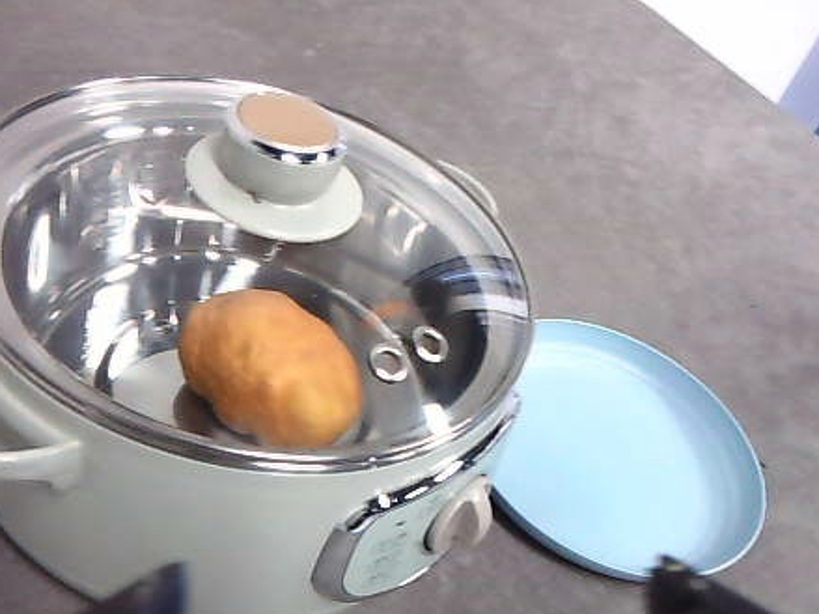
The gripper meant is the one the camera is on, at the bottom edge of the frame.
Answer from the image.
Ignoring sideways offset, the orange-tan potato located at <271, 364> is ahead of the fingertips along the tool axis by 234 mm.
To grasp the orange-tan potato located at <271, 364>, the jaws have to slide left.
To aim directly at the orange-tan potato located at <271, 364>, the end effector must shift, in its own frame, down.
